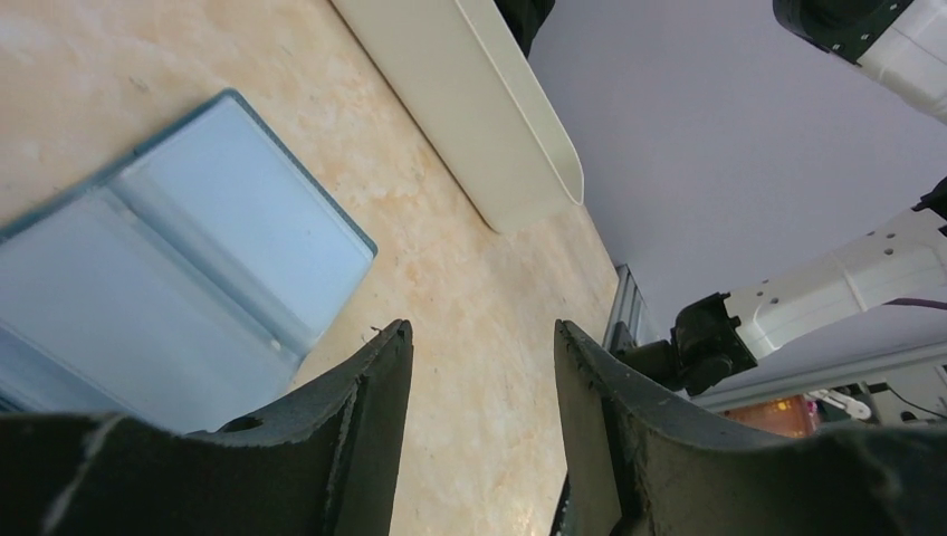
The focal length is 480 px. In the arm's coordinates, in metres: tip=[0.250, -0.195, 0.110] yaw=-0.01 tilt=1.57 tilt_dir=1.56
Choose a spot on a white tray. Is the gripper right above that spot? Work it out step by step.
White tray: at (439, 44)
Where the gripper would land: (284, 414)
Offset right in the image: about 0.005 m
Offset up in the image: about 0.259 m
Image right, in the arm's axes = (cos(yaw), sin(yaw)) = (cos(-0.01), sin(-0.01)) = (1.000, -0.010)
Image up, in the arm's axes = (-sin(yaw), cos(yaw)) = (0.010, 1.000)
Move = offset right * image right + offset up * image up = 0.005 * (1.000, -0.010) + 0.259 * (0.010, 1.000) = (0.008, 0.259) m
Goal = tip + move = (0.250, -0.195) + (0.008, 0.259) = (0.258, 0.064) m
Length of the move = sqrt(0.008^2 + 0.259^2) = 0.259 m
Lined up (within 0.02 m)? 0.259 >= 0.02, so no
